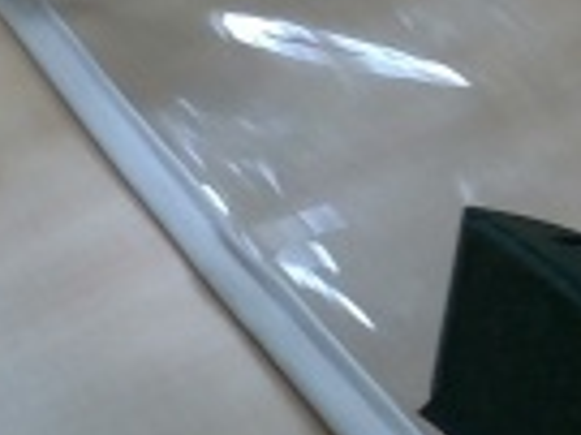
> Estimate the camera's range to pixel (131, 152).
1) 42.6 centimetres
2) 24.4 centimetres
2) 24.4 centimetres
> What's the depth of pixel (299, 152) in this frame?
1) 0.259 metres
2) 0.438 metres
1) 0.259 metres
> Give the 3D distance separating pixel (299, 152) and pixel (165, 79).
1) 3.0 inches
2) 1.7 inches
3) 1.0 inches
2) 1.7 inches
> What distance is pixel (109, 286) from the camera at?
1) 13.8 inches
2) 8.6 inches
2) 8.6 inches
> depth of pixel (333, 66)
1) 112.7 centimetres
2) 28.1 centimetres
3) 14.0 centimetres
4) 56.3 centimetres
2) 28.1 centimetres
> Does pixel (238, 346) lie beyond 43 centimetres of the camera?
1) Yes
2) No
2) No
